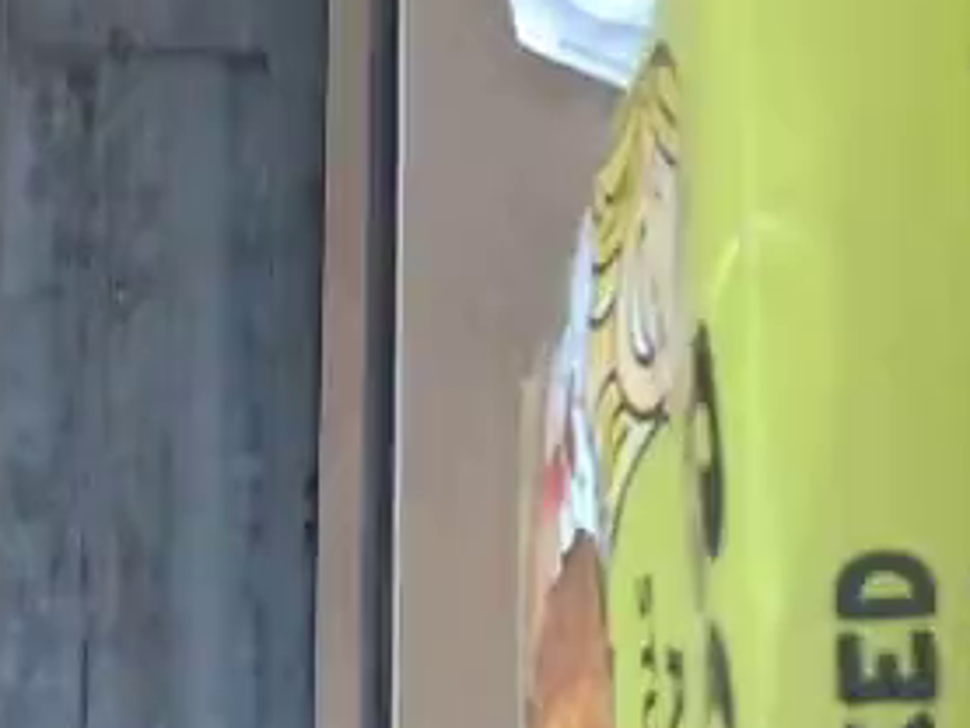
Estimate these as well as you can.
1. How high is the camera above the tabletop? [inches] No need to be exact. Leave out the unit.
11
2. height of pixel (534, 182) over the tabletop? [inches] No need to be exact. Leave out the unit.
0
